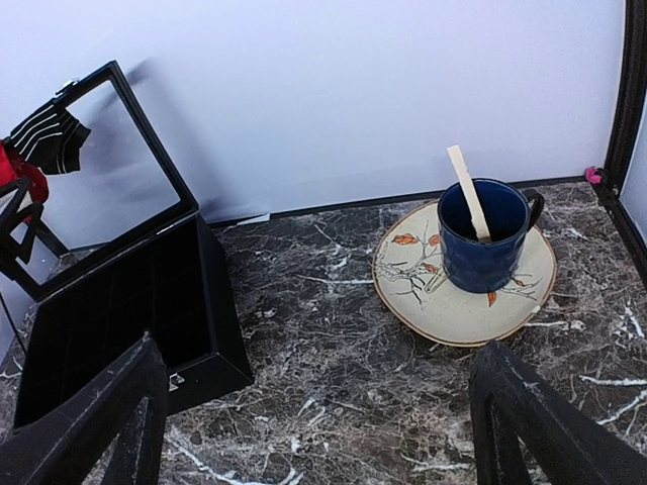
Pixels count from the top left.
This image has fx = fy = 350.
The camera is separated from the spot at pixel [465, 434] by 24.6 centimeters.
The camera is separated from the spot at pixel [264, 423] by 31.2 centimeters.
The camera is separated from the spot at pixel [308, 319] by 38.4 centimeters.
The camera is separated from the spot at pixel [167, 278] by 43.0 centimeters.
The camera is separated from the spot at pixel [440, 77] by 36.4 centimeters.
